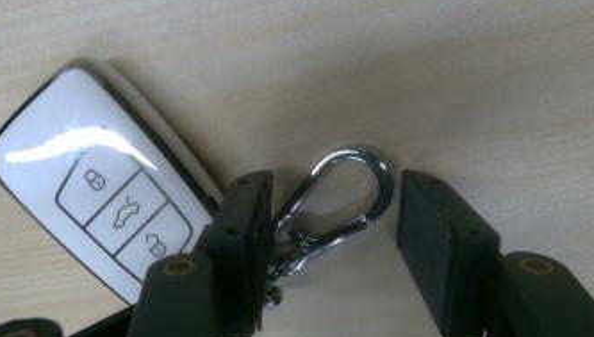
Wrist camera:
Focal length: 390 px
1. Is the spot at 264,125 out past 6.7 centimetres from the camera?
Yes.
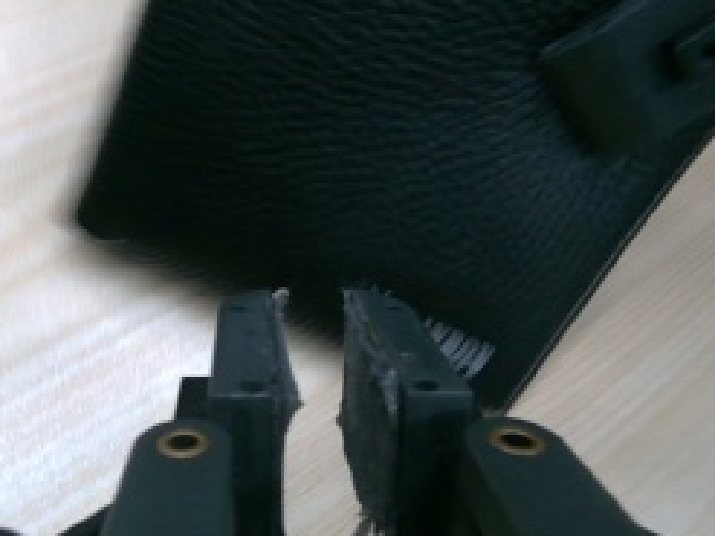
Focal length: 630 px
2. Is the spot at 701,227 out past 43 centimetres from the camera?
No.
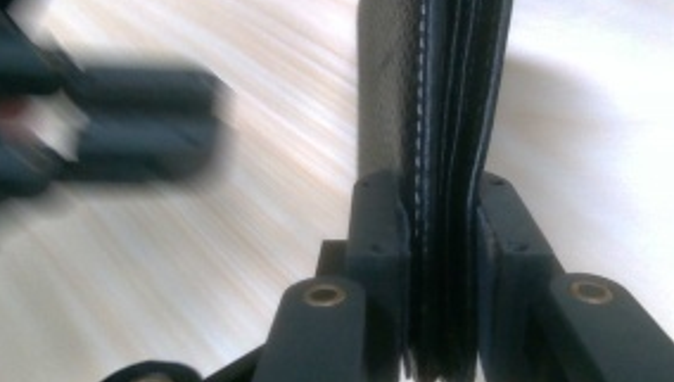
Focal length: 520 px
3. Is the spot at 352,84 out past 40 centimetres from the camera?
No.
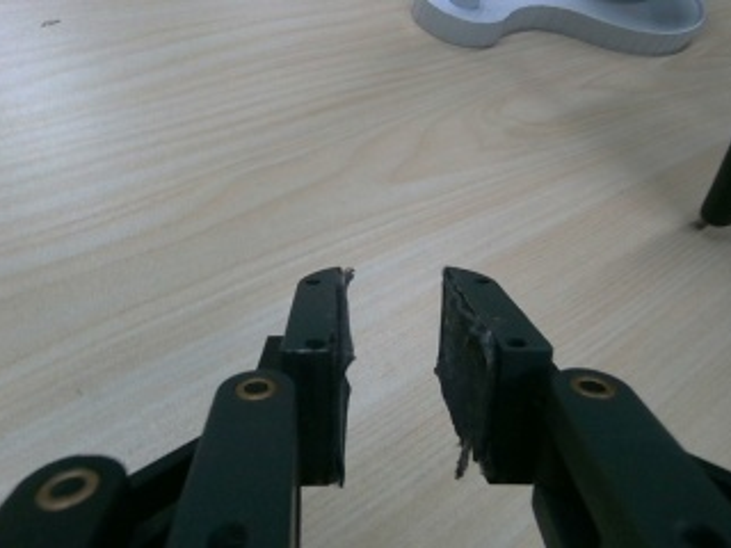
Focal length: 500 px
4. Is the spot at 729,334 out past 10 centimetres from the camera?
Yes.
